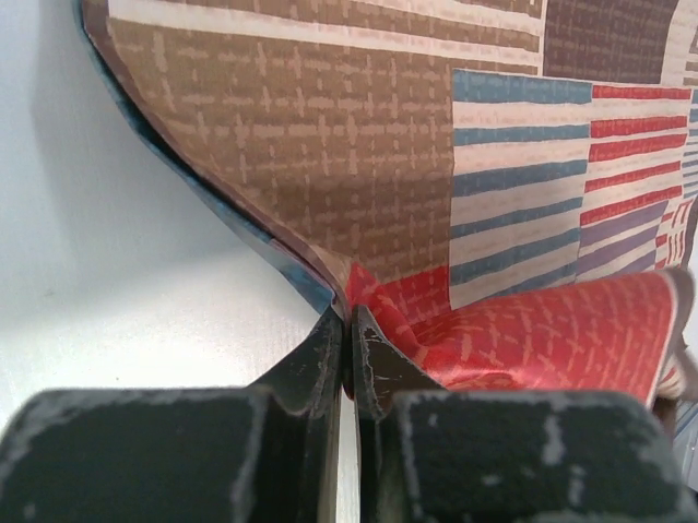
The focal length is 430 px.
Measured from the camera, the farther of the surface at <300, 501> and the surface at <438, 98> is the surface at <438, 98>.
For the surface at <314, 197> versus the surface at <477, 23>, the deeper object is the surface at <477, 23>.
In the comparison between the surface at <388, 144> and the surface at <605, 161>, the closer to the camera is the surface at <388, 144>.
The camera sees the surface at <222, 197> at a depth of 150 millimeters.
